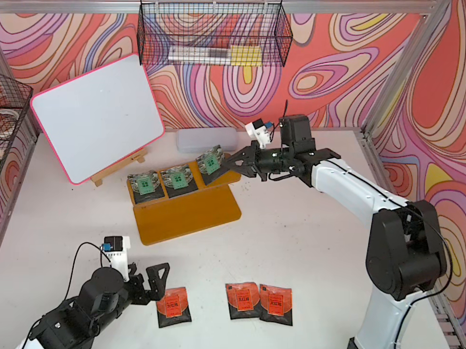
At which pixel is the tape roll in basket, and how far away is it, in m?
(12, 114), 0.892 m
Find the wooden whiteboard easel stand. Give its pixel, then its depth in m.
(139, 156), 1.100 m
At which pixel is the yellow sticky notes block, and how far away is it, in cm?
(252, 53), 92.9 cm
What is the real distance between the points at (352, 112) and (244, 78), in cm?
41.4
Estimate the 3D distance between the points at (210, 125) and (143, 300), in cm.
70.7
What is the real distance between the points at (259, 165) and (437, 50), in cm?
60.9
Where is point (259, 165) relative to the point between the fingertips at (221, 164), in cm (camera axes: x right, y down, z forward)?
8.0, 0.3, -7.0
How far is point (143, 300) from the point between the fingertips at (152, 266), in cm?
10.9
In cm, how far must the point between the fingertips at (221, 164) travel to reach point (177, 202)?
14.8
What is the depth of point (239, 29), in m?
0.984
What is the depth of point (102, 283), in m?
0.597
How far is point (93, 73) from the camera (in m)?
0.962
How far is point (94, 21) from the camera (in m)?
0.963
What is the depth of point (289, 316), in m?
0.834
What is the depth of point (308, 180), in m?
0.699
